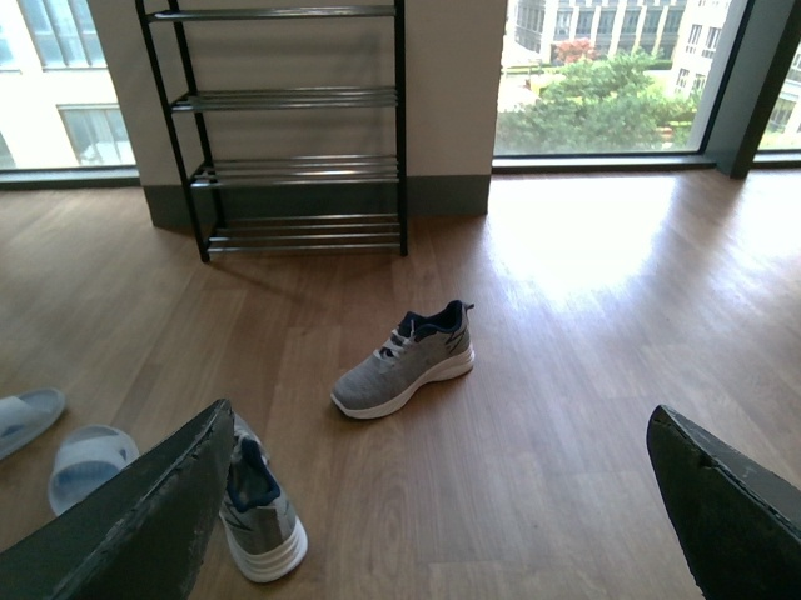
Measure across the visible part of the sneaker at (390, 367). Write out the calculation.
Actual size ~ 24.4 cm
Edge pixels: (333, 399), (467, 325)
Apparent size = sqrt((467 - 333)**2 + (399 - 325)**2) = 153 px
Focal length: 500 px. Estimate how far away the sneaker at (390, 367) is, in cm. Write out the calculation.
Distance = focal length * actual size / apparent size = 500 * 24.4 / 153 = 79.7 cm
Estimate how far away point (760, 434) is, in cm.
74.2
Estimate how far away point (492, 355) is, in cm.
89.6
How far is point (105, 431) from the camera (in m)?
0.717
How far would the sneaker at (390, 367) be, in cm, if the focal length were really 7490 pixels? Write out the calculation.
Distance = focal length * actual size / apparent size = 7490 * 24.4 / 153 = 1194.5 cm
